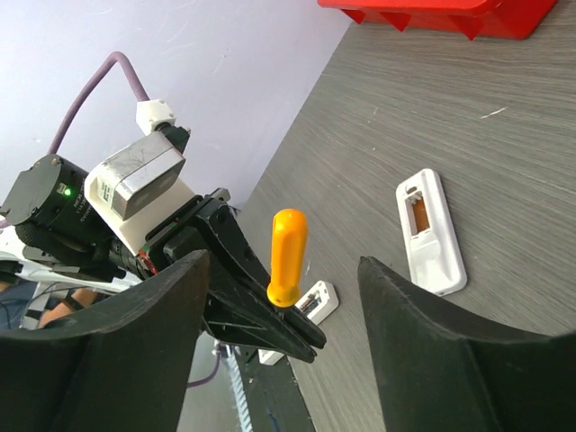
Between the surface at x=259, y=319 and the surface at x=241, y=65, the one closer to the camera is the surface at x=259, y=319.
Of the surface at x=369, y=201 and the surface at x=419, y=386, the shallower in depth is the surface at x=419, y=386.
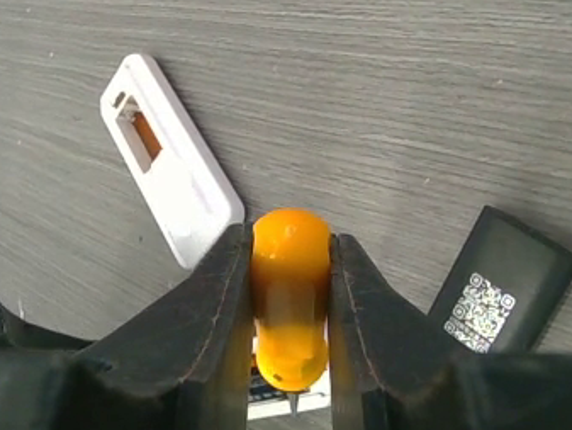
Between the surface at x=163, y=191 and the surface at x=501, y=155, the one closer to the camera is the surface at x=501, y=155.
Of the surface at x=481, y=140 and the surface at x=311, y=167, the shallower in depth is the surface at x=481, y=140.
